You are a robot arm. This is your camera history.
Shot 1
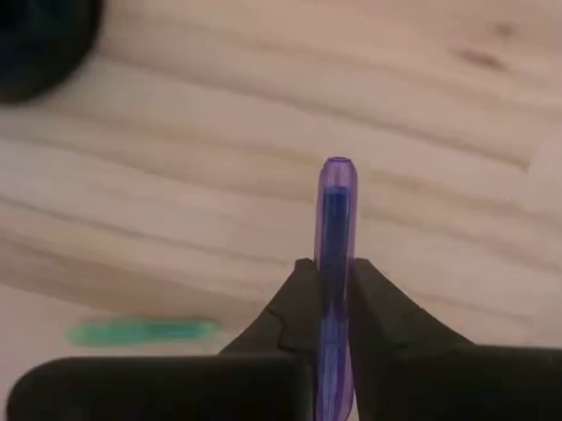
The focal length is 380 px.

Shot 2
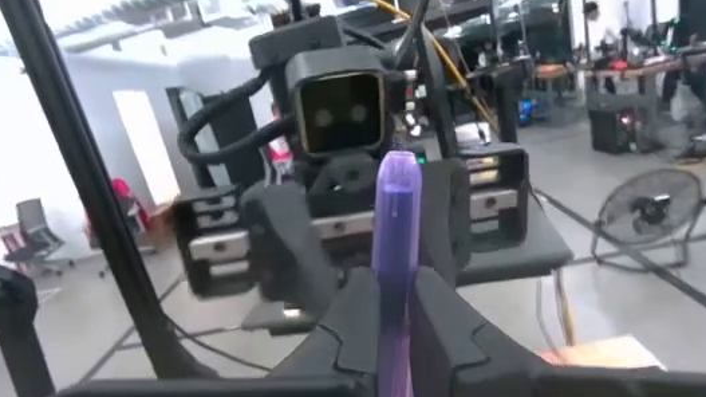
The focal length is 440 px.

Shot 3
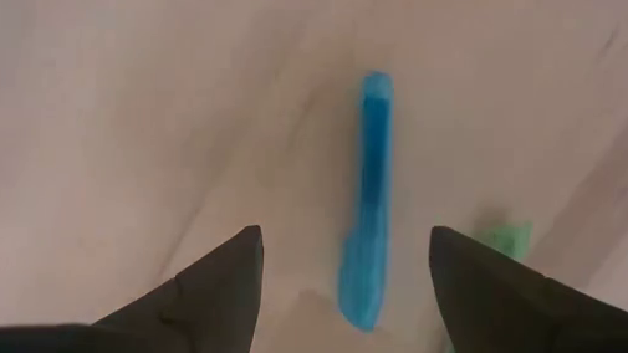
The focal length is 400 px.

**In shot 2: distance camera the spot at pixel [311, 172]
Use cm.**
Around 23.2cm.

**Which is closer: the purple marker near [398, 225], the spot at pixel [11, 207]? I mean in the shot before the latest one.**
Going with the purple marker near [398, 225].

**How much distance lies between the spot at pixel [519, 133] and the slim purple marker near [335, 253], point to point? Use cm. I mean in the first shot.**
They're about 17.4cm apart.

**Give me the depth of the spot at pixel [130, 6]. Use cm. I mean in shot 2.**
Somewhere near 474.7cm.

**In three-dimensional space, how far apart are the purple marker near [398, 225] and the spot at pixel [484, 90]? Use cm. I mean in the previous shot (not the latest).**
Around 108.7cm.

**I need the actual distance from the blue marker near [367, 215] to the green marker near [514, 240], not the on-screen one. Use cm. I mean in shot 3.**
My estimate is 5.8cm.

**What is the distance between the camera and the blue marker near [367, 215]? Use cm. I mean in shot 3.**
Looks like 14.2cm.

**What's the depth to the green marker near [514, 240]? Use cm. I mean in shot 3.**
Roughly 15.0cm.

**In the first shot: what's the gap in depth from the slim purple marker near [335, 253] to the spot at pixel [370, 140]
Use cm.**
Around 11.7cm, I think.

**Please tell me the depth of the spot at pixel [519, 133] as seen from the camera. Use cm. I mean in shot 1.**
21.1cm from the camera.

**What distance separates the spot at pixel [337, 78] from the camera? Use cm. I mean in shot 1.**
Roughly 21.5cm.

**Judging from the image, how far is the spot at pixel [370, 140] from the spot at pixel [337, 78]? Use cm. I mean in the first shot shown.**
Estimated: 4.0cm.

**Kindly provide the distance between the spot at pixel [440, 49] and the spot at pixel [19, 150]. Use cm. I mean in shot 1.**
25.4cm or so.

